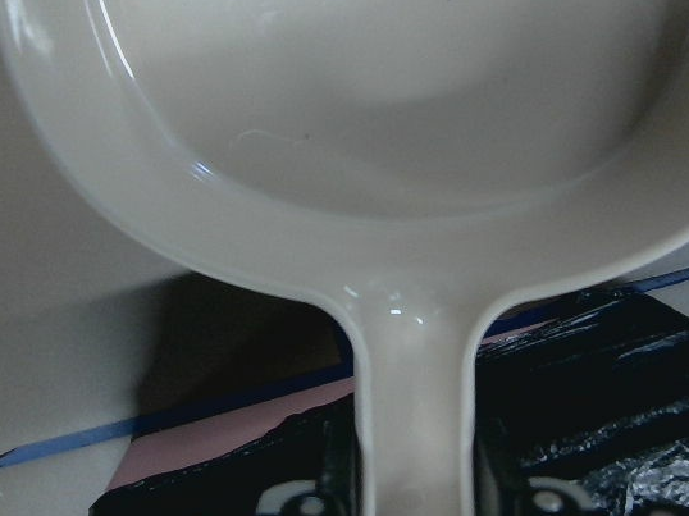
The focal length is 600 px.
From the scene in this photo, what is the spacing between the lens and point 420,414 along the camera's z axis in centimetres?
14.8

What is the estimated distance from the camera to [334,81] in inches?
7.89

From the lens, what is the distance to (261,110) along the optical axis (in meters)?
0.20

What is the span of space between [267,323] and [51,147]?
16.8 centimetres

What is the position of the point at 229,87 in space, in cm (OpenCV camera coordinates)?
(-3.9, -5.8, 20.2)

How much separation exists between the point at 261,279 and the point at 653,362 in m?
0.18

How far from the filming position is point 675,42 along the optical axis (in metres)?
0.20

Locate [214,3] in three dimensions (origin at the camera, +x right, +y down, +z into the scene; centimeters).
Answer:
(-4.3, -8.4, 19.6)

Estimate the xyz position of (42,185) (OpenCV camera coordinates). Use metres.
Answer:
(-0.137, -0.033, 0.275)

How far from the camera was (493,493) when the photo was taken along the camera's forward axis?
0.13 meters

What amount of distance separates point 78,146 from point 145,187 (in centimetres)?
2.2

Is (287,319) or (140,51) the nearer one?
(140,51)

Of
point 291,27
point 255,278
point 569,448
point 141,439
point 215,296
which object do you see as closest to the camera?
point 255,278

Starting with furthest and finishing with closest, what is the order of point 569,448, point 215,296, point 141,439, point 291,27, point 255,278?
point 141,439 > point 215,296 > point 569,448 > point 291,27 > point 255,278

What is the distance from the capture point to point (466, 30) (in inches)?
7.71

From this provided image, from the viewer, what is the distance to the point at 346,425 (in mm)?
154

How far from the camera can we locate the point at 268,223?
0.20 metres

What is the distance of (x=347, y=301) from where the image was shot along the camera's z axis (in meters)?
0.16

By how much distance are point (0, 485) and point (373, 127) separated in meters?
0.29

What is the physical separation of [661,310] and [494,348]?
8.5cm

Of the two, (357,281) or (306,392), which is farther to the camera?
(306,392)

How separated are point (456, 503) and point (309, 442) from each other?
111 millimetres
